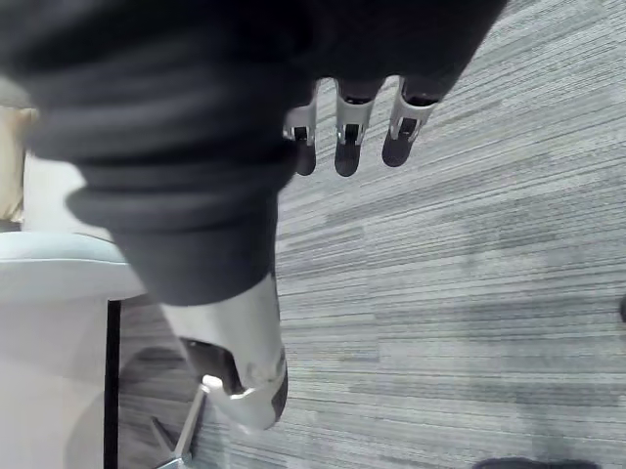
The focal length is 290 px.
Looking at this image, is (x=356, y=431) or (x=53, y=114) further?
(x=356, y=431)

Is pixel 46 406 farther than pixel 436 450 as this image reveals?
Yes

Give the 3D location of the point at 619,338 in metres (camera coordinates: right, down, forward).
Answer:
(0.456, 0.135, 0.414)

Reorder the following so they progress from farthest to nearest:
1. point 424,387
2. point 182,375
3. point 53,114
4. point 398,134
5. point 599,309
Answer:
point 182,375, point 424,387, point 599,309, point 398,134, point 53,114

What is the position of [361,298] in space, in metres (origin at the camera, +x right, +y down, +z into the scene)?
(0.125, 0.116, 0.642)

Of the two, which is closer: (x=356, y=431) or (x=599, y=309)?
(x=599, y=309)

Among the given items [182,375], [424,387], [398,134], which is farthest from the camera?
[182,375]

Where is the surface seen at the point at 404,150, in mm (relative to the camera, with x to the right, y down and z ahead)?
(54, -51, 159)

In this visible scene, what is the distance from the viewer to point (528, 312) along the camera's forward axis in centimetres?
47.7

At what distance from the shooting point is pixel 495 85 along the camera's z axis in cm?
54.2

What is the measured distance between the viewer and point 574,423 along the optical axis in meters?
0.429

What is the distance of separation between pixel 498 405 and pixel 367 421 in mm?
245

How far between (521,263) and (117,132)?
594 millimetres

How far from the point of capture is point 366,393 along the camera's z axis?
0.610m

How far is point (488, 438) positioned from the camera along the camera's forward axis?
0.485 metres

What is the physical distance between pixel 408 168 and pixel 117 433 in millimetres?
1400

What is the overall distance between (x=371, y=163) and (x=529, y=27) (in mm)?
359

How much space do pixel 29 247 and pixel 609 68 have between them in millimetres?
1004

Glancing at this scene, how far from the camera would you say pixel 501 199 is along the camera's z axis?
0.515 meters

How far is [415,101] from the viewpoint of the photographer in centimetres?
11.2

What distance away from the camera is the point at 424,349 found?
1.827 feet

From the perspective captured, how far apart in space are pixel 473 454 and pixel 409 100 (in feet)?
2.002

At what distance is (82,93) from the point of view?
0.133 feet
